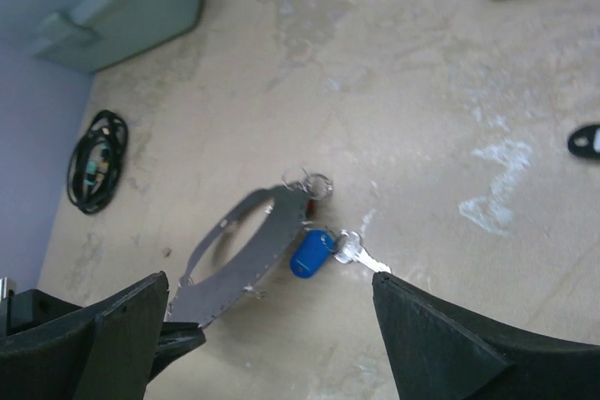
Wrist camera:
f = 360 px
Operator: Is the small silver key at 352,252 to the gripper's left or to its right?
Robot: Right, no doubt.
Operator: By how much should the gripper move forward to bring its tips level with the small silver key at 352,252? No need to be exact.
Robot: Approx. 8 cm.
